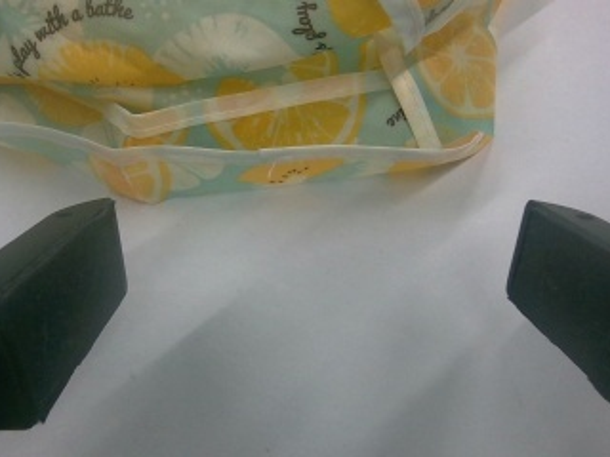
The lemon-print bag seen at (267, 86) has a depth from the camera of 0.130 meters.
Seen from the camera, the surface at (508, 168) lies at a depth of 0.144 meters.
The camera is separated from the surface at (586, 80) by 0.170 meters.
In this image, the depth of the surface at (416, 176) is roughly 0.142 meters.
From the viewpoint of this photo, the surface at (389, 227) is 0.131 meters away.
